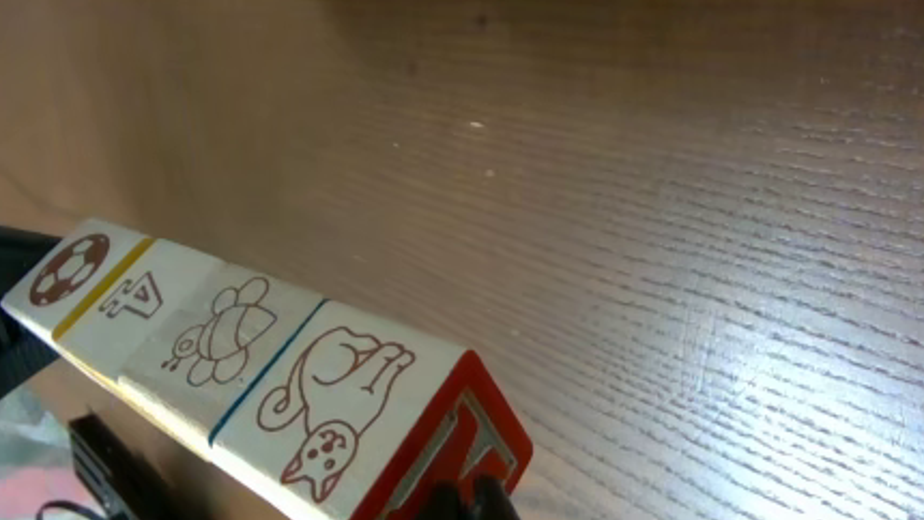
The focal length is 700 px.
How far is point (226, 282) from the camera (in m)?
0.13
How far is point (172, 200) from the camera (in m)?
0.42
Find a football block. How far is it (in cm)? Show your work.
Location: (336, 407)
Edge pixels: (211, 461), (324, 299)
Apparent size = sqrt((324 - 211)**2 + (461 - 299)**2) = 198 px
Real size ~ 3.0 cm
Depth = focal length * real size / apparent size = 700 * 3.0 / 198 = 10.6 cm
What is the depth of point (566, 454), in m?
0.25
